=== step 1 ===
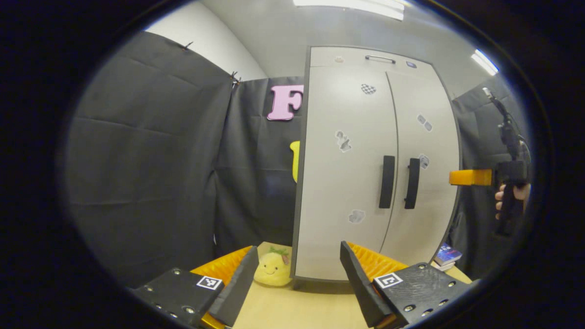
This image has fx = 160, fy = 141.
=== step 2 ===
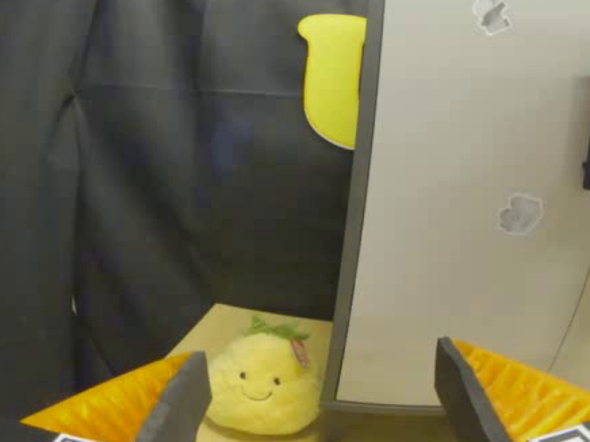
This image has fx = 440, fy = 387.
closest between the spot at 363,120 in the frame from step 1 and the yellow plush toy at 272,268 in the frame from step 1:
the spot at 363,120 in the frame from step 1
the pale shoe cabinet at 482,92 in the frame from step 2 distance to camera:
39 centimeters
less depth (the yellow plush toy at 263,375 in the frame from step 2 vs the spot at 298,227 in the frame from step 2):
the yellow plush toy at 263,375 in the frame from step 2
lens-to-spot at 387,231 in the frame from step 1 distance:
38 centimeters
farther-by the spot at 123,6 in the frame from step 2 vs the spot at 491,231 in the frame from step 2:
50 centimeters
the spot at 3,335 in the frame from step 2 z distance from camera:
85 centimeters
